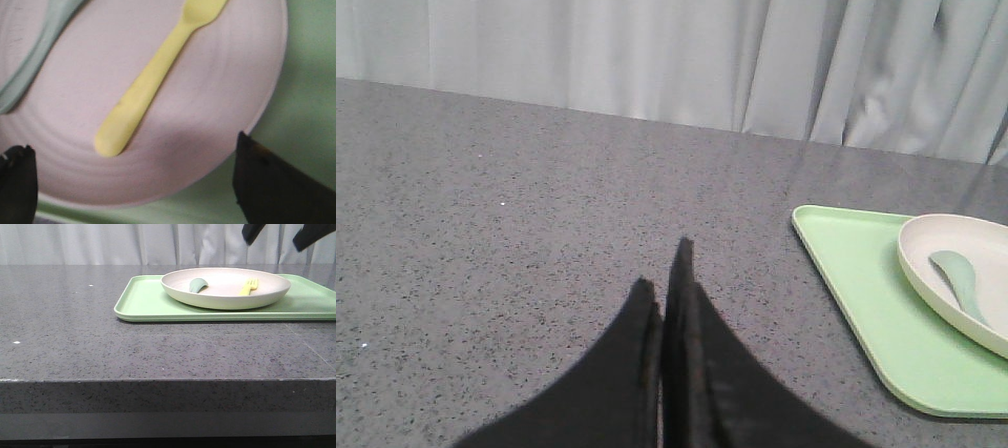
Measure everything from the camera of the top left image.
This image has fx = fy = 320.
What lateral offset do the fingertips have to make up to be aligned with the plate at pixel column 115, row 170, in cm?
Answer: Left: 1 centimetre
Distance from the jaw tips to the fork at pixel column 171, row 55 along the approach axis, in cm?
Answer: 12 centimetres
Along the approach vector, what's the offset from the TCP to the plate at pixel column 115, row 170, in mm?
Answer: 80 millimetres
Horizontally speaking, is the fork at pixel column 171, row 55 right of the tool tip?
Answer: Yes
